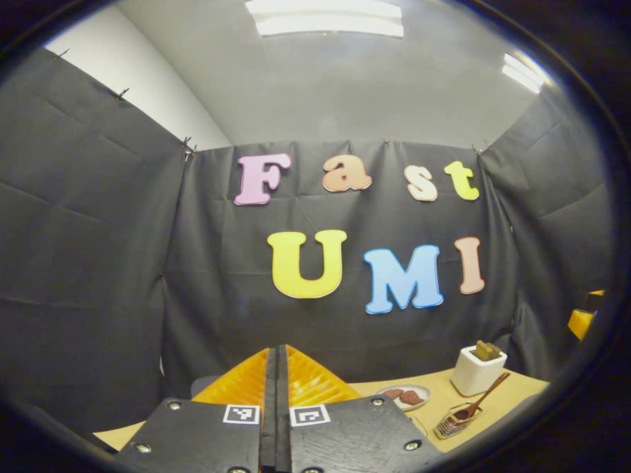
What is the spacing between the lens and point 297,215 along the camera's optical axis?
1.041 meters

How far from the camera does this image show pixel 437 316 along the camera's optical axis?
32.59 inches

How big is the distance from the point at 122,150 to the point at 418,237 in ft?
4.815

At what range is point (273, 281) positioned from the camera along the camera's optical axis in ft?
3.005

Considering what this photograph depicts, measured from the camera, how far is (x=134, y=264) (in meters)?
0.746

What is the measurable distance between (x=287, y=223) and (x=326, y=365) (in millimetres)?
738

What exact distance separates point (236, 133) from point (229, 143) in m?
0.246

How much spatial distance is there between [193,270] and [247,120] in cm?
252.2

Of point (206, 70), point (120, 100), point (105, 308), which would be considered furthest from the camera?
point (206, 70)

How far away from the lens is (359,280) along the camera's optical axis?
90.8 cm

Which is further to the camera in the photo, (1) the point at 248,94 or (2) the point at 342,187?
(1) the point at 248,94

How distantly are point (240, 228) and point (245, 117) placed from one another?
7.596ft

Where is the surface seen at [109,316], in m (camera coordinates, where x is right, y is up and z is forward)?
(-0.776, -0.369, 0.539)

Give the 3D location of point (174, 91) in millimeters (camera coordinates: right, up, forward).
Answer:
(-1424, 1813, 1580)

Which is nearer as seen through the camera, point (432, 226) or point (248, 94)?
point (432, 226)

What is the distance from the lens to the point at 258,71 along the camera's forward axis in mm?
1774

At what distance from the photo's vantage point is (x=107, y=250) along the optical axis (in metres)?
0.604

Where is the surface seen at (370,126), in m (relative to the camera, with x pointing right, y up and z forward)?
(0.725, 1.497, 2.396)

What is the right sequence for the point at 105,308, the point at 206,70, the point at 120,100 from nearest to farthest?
the point at 105,308, the point at 120,100, the point at 206,70

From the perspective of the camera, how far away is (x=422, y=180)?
104.7 centimetres

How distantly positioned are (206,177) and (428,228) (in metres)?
1.233

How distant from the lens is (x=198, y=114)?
6.734 feet

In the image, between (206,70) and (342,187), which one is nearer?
(342,187)
